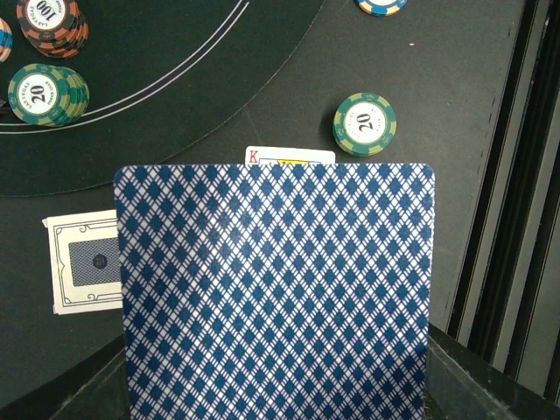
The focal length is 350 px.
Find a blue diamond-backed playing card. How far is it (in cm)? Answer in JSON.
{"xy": [276, 280], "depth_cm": 6.7}
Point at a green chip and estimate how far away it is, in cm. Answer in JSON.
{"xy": [364, 127], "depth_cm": 22.0}
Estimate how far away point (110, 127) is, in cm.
23.9
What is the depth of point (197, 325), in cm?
6.7
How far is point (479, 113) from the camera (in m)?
0.236
